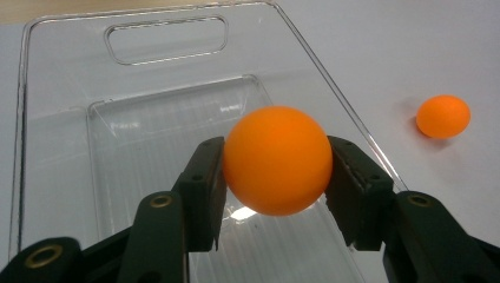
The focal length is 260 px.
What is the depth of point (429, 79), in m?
0.292
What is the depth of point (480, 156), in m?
0.245
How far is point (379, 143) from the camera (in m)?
0.236
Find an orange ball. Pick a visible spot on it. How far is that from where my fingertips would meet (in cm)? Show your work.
Where the fingertips would meet: at (272, 158), depth: about 11.4 cm
Orange ball: at (278, 158), depth: about 6.9 cm
Forward = object depth - fingertip depth = 6.9 - 11.4 = -4.5 cm
Right of the fingertips: about -0.2 cm
Down from the fingertips: about -0.3 cm
Distance = sqrt(forward^2 + right^2 + down^2) = sqrt((-4.5)^2 + (-0.2)^2 + (-0.3)^2) = 4.5 cm
